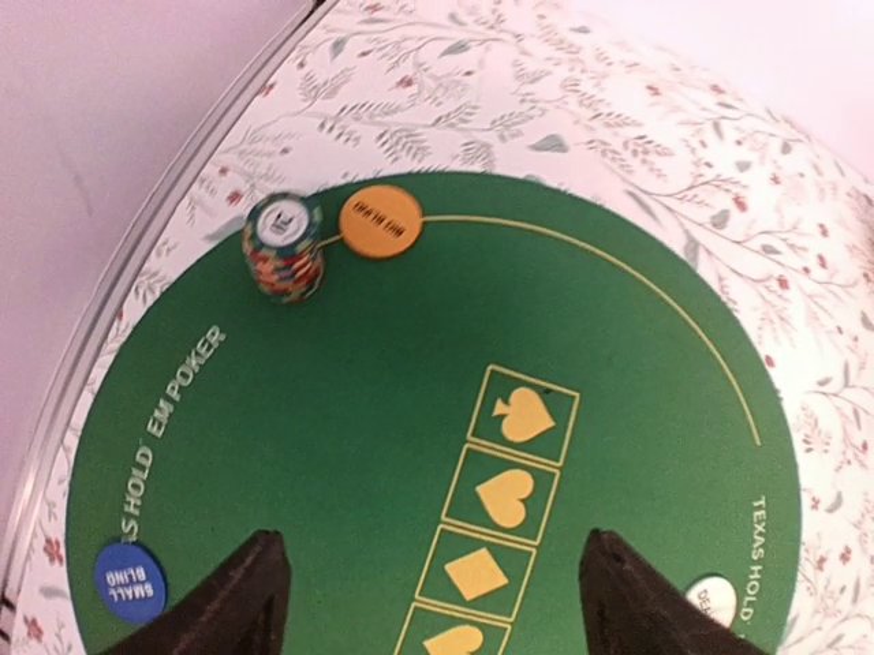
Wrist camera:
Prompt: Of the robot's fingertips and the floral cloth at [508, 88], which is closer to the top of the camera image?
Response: the floral cloth at [508, 88]

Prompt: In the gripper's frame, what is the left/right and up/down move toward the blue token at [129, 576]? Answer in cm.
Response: 16.8 centimetres left, then 12.3 centimetres down

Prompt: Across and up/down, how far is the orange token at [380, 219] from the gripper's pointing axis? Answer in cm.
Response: 3.2 centimetres left, then 2.5 centimetres up

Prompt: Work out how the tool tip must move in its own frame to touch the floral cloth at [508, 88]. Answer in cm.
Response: 5.7 centimetres right, then 11.0 centimetres up, then 31.0 centimetres forward

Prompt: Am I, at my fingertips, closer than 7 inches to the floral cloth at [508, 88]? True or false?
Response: false

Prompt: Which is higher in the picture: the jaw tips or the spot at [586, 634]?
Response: the jaw tips

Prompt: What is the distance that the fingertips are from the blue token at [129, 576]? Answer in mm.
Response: 214 millimetres

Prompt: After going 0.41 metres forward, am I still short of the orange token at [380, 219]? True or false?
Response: false

